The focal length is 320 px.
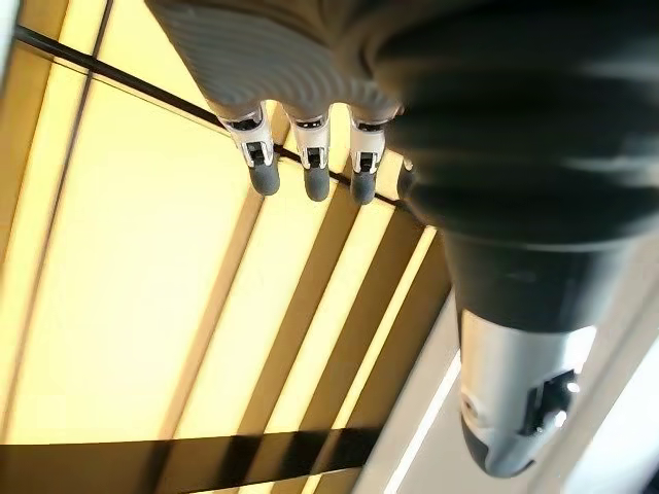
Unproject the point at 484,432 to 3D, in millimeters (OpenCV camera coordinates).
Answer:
(34, 38, 74)

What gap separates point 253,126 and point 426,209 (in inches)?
3.92

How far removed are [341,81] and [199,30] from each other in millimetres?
34

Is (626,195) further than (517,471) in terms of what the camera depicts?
No

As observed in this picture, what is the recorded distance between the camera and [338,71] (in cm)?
7.9

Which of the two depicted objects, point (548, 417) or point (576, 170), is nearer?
point (576, 170)

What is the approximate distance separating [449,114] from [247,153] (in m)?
0.125

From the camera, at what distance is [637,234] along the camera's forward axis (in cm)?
4.7

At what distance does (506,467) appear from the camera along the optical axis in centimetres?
7.8

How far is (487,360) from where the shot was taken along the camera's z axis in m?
0.067

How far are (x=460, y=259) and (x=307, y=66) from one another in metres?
0.059

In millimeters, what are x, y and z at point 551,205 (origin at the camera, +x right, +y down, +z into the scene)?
(33, -9, 49)

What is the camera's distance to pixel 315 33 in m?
0.067

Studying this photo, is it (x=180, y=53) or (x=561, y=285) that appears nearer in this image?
(x=561, y=285)

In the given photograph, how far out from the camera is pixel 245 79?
0.283 feet

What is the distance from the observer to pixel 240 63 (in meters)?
0.081

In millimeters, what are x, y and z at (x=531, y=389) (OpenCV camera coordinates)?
(39, 25, 65)

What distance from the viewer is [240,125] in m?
0.128

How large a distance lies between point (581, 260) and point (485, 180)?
2.0 cm

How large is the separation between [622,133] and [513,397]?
5.1 cm

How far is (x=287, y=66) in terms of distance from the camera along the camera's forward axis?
0.259ft
